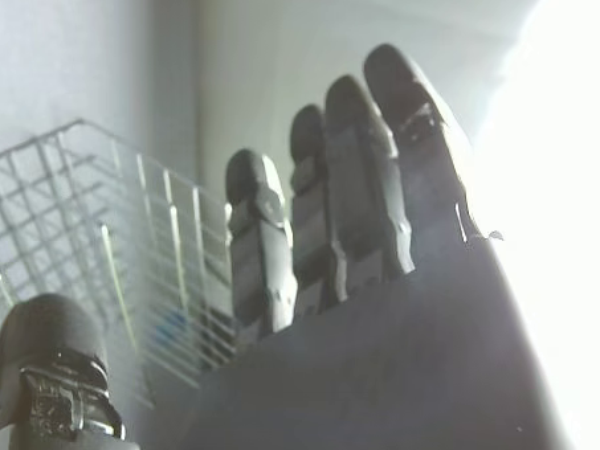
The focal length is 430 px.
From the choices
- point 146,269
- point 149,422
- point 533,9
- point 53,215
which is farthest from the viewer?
point 149,422

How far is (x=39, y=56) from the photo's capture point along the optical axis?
11.22 inches

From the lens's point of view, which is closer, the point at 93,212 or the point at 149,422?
the point at 93,212

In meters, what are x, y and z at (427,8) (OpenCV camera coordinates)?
(0.093, -0.158, 0.314)

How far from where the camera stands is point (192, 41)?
38.7cm

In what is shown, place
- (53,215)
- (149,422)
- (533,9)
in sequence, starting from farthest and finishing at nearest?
(149,422) → (53,215) → (533,9)

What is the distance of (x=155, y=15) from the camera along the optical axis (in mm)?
344

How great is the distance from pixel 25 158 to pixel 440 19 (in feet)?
1.033

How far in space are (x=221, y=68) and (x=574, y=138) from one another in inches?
11.83

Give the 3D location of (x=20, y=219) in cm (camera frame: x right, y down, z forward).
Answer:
(-21.0, -0.4, 32.6)

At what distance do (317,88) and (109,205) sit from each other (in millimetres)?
213

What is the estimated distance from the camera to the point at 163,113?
1.289 ft

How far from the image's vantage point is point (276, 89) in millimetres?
392

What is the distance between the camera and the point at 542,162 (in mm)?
338

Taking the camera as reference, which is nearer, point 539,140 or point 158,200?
point 539,140

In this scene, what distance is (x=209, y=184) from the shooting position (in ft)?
1.567

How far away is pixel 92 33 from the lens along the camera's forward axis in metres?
0.308

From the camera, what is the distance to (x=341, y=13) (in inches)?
13.41

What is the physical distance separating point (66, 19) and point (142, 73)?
74mm

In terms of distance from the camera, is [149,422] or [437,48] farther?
[149,422]

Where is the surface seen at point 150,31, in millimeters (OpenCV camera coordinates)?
(-119, -154, 346)

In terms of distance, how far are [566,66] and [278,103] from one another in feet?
0.752

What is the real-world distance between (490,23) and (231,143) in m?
0.252
